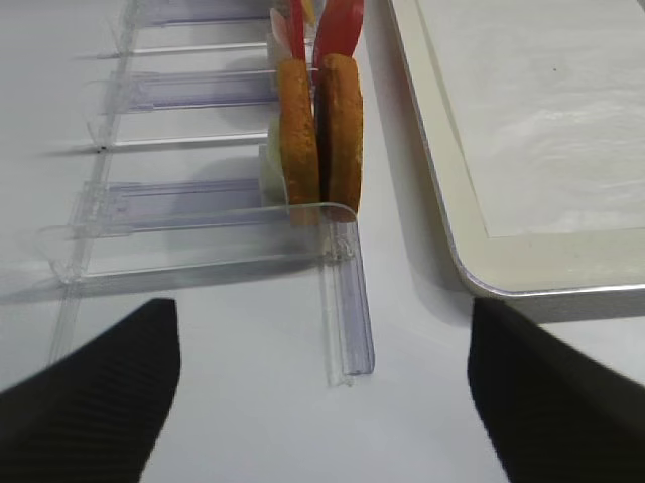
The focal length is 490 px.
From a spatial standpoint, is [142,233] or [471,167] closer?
[142,233]

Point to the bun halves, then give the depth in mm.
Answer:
(320,135), 269 mm

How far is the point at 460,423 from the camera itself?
26.0 centimetres

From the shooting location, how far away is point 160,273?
12.21 inches

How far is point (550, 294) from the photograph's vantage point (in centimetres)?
29.3

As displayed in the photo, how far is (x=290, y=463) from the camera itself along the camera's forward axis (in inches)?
9.84

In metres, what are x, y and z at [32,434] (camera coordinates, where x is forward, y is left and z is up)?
(0.063, 0.037, -0.027)

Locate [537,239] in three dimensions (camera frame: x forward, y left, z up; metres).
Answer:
(0.319, -0.138, -0.014)

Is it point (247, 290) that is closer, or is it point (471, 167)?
point (247, 290)

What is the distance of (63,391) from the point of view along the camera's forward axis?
2.97 inches

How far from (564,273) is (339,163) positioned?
0.530ft

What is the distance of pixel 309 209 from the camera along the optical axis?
0.905 ft

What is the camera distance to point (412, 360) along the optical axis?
0.279 m

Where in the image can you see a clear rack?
[344,302]

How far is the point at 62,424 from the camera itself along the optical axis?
6.8 centimetres

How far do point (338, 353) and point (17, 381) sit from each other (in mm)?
177

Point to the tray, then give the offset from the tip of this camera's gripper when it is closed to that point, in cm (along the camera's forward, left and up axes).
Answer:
(474, 236), offset (20.0, -9.7, 1.6)

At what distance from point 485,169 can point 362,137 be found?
13.5 centimetres

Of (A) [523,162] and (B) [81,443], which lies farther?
(A) [523,162]

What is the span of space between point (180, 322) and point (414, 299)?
0.140 meters

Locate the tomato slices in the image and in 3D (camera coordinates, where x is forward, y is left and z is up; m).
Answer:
(338, 25), at (0.348, -0.010, 0.136)
